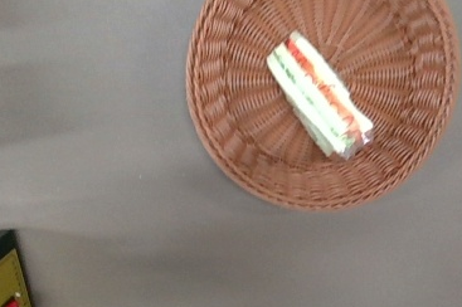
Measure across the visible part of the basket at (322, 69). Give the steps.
Real size ≈ 28.9 cm
Edge pixels: (186, 69), (458, 69)
Apparent size = 458 - 186 = 272 px
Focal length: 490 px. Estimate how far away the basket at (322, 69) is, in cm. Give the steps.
Distance = focal length * real size / apparent size = 490 * 28.9 / 272 = 52.1 cm
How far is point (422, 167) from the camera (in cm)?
61.1
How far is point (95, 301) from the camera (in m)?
0.652
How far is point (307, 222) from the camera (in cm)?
62.8
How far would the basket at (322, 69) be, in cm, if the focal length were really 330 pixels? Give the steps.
Distance = focal length * real size / apparent size = 330 * 28.9 / 272 = 35.1 cm
